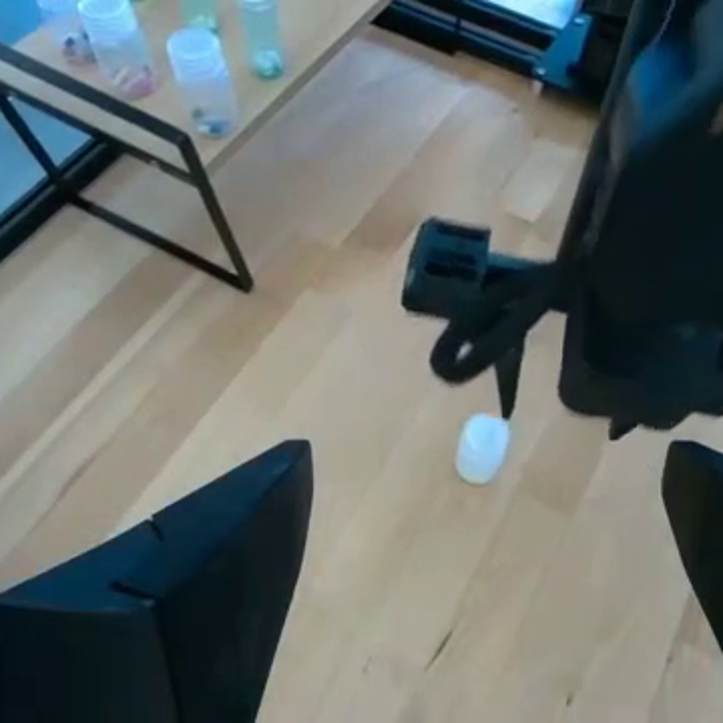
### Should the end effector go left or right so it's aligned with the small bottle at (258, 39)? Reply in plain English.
Looks like left.

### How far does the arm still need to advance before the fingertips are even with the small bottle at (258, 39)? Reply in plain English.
The small bottle at (258, 39) is 40.9 cm ahead.

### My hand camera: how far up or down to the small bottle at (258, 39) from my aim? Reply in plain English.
Approximately 11.8 cm up.

